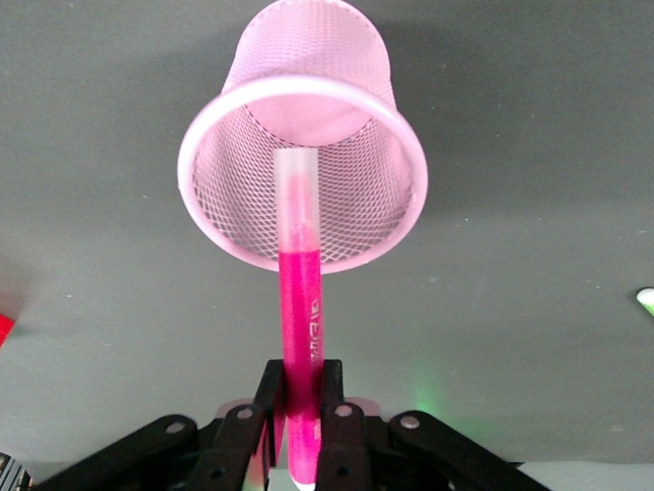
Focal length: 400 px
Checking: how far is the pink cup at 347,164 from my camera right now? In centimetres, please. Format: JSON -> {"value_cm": 21.8}
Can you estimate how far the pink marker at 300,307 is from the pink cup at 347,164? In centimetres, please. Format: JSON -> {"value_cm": 10.7}
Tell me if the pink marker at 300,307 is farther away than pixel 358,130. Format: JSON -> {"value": false}
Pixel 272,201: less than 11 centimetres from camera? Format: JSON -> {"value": false}
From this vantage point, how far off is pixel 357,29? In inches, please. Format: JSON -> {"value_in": 6.7}
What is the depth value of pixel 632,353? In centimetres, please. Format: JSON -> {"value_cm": 43.3}
